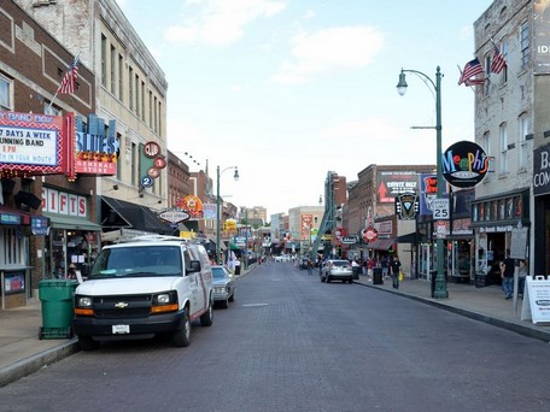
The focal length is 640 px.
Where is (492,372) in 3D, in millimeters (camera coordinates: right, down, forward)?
(3176, 2438, 9177)

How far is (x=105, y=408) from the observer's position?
24.1 feet

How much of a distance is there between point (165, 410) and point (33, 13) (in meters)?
24.4

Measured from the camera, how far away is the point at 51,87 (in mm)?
21802

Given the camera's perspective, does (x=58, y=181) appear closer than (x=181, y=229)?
Yes

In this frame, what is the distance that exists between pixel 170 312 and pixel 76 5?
63.5 ft

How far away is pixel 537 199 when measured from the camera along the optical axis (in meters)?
23.8

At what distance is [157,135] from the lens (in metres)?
39.5

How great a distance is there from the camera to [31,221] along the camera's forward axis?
17678mm

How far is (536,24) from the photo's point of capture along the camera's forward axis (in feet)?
76.8

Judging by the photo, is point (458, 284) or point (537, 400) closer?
point (537, 400)

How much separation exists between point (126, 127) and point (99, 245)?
267 inches

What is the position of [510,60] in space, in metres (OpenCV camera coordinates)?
(9.79, -6.04, 26.08)

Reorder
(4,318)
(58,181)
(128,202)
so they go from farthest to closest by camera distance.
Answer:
(128,202), (58,181), (4,318)

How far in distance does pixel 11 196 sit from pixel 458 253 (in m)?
23.6

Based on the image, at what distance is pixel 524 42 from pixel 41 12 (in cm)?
1964

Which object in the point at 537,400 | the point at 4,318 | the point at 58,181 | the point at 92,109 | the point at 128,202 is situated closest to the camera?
the point at 537,400

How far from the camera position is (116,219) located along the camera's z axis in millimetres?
27792

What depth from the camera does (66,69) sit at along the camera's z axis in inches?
909

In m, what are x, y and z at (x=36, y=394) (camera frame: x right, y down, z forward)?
(-3.03, 2.41, 8.28)

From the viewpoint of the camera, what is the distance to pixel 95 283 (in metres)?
11.5

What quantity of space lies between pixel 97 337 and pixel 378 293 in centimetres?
1929

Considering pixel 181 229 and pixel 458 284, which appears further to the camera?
pixel 181 229
